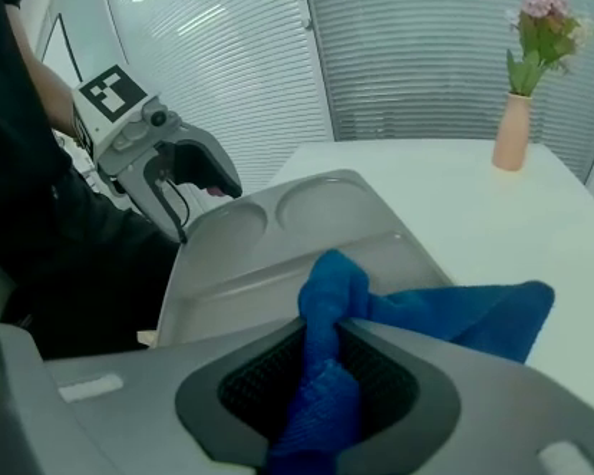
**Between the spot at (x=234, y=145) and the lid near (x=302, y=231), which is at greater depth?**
the spot at (x=234, y=145)

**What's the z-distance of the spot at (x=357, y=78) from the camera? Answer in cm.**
59.8 centimetres

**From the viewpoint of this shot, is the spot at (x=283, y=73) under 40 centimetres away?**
nope

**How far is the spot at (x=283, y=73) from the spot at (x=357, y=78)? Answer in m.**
0.284 metres

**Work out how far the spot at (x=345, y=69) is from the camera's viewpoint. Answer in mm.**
594 millimetres

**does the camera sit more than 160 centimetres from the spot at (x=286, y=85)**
nope

